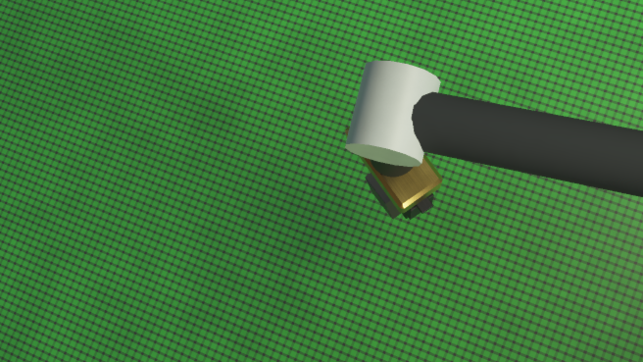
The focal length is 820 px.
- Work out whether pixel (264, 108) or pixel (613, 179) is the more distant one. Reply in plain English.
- Pixel (264, 108).
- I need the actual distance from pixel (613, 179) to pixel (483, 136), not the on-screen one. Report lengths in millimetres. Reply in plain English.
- 92 millimeters or so.
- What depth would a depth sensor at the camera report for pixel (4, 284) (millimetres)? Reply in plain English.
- Roughly 1140 millimeters from the viewpoint.
